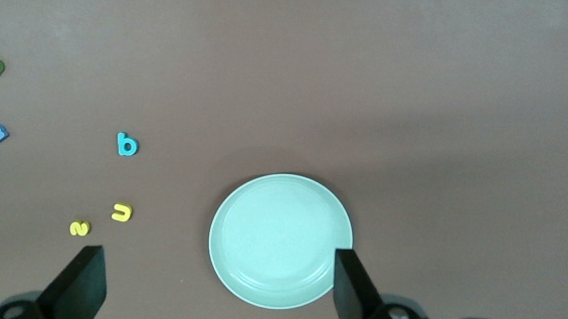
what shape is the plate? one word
round
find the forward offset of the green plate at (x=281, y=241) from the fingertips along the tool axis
~37.7 cm
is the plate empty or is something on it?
empty
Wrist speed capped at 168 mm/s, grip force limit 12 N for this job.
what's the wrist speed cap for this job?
168 mm/s
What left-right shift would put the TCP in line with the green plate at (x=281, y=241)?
6.2 cm right
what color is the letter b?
bright blue
